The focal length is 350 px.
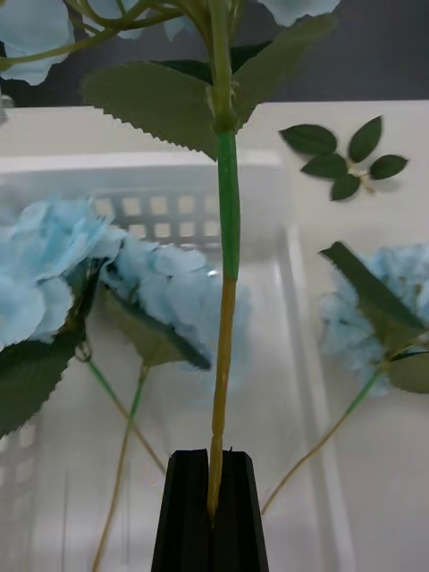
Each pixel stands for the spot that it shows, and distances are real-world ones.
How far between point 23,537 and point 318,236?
1.299ft

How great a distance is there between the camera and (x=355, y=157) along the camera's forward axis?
434 mm

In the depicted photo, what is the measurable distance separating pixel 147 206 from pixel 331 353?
23.3 centimetres

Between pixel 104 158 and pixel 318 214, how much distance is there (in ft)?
0.83

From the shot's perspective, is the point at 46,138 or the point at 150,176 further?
the point at 46,138

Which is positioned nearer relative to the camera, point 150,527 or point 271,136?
point 150,527

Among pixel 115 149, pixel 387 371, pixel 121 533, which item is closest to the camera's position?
pixel 121 533

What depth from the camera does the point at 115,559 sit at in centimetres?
27.9

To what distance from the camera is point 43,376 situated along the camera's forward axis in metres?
0.18

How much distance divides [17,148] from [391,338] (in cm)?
46.4

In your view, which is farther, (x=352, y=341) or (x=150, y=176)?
(x=352, y=341)

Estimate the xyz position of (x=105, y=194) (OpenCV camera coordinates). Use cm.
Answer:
(-9.2, -7.9, 29.9)

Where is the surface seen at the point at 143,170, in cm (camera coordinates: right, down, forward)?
(-5.5, -9.3, 28.0)

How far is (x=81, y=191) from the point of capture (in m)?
0.29

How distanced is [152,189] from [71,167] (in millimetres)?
66

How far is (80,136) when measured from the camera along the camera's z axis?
434 mm

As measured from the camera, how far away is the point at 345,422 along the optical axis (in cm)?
33.6

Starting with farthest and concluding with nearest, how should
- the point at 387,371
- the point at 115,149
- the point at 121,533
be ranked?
the point at 115,149
the point at 387,371
the point at 121,533

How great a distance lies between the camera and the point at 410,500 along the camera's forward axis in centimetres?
31.6

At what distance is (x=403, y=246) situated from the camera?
406 mm

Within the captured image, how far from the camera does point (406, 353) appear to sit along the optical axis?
32.7 centimetres

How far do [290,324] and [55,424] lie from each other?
23.5cm

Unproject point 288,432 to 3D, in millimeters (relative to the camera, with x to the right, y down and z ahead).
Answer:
(69, 134, 320)
